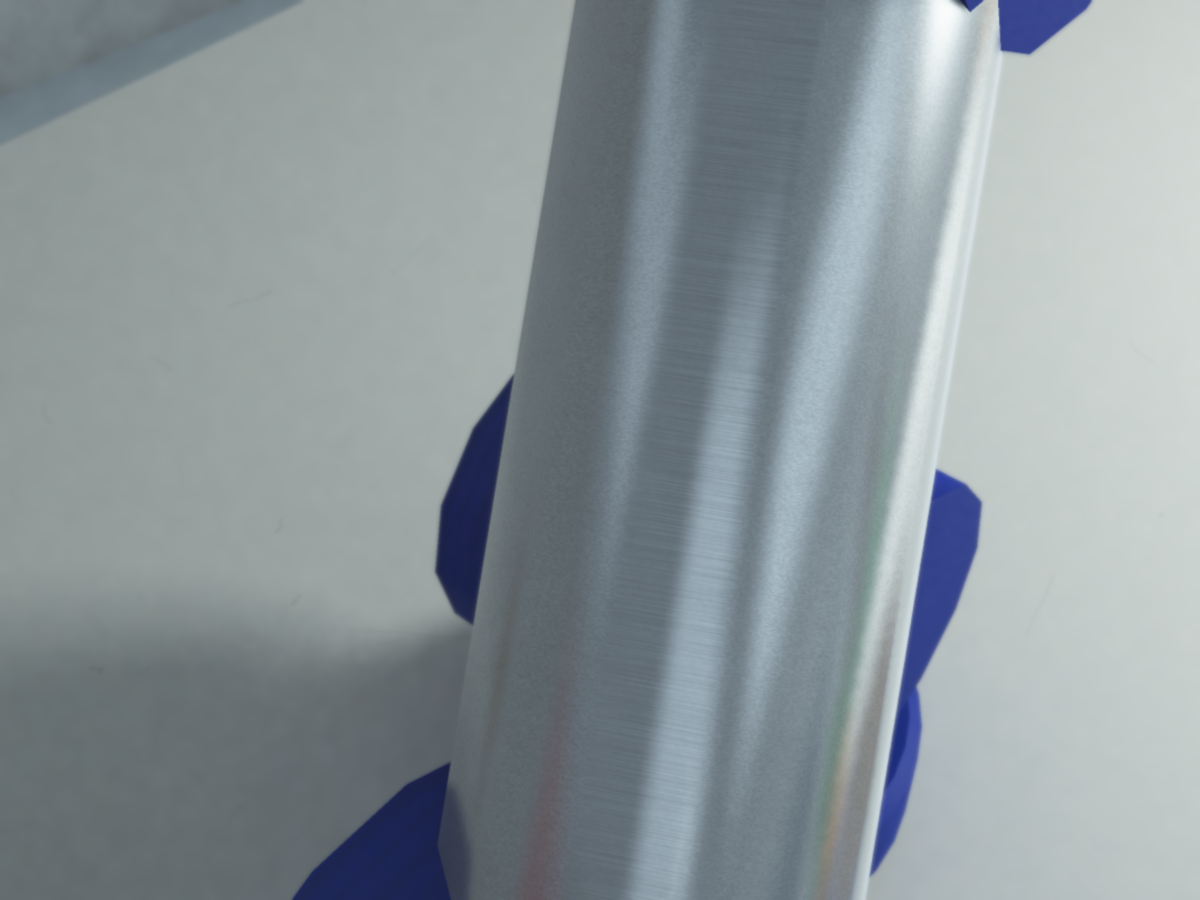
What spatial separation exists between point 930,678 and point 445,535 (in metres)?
0.181

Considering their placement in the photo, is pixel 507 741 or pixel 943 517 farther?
pixel 943 517

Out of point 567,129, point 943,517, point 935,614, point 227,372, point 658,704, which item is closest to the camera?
point 658,704

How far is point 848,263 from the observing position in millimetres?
216

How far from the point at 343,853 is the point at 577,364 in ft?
0.298

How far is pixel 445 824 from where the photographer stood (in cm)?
23.8

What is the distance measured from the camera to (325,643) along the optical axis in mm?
477

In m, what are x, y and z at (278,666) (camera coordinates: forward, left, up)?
(0.471, 0.105, -0.071)

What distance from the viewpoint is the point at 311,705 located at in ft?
1.507

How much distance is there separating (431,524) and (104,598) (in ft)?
0.375

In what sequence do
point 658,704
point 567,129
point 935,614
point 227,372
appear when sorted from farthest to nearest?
point 227,372 > point 935,614 > point 567,129 > point 658,704

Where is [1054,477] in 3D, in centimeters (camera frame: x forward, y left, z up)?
(52.6, -16.6, -1.0)

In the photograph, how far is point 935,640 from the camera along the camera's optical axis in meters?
0.390

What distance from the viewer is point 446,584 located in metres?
0.378

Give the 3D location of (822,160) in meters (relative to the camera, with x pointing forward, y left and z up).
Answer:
(0.214, -0.033, 0.043)

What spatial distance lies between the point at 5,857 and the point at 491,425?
204 millimetres

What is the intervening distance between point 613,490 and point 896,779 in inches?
8.39

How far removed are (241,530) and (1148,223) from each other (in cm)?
41.3

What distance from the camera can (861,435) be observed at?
21.8 centimetres

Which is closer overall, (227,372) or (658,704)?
(658,704)

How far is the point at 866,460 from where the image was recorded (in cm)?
22.0

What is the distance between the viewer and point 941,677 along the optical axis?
0.462m

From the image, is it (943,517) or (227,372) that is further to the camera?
(227,372)
